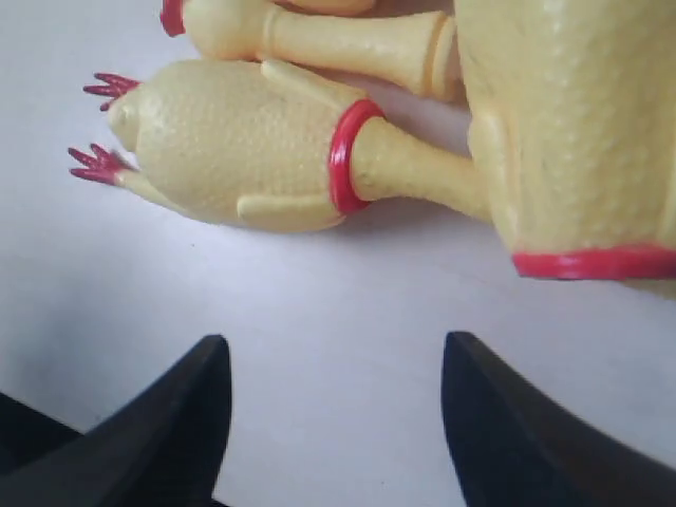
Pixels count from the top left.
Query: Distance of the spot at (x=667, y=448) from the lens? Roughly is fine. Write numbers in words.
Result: Two hundred five millimetres.
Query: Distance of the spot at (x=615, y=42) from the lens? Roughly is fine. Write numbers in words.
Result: One hundred twenty-four millimetres.
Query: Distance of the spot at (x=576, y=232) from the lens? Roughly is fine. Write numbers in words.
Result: One hundred thirty-seven millimetres.
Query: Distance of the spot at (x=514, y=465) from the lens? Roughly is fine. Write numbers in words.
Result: Seventy-nine millimetres.
